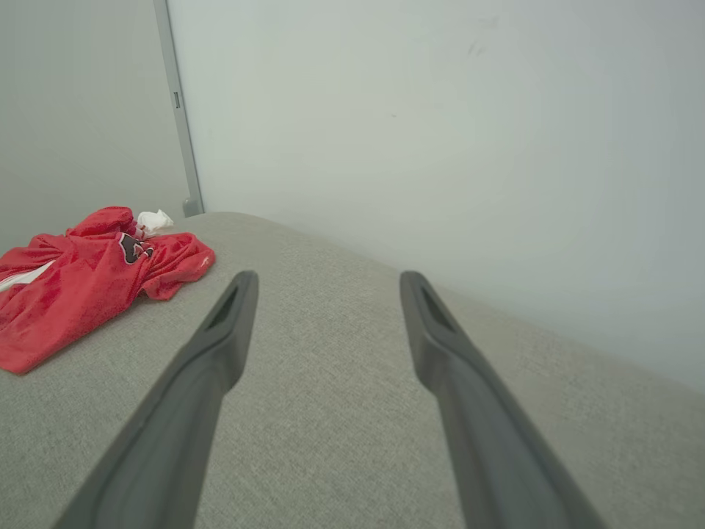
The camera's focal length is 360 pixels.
the spot at (x=525, y=46) depth:
42 centimetres
camera range to the garment seen at (x=76, y=286):
35 centimetres
closer: the spot at (x=626, y=176) or the spot at (x=540, y=213):
the spot at (x=626, y=176)
the spot at (x=634, y=322) depth from viewpoint:
47 centimetres
Distance (the spot at (x=700, y=291), the garment seen at (x=76, y=286)):
68 centimetres
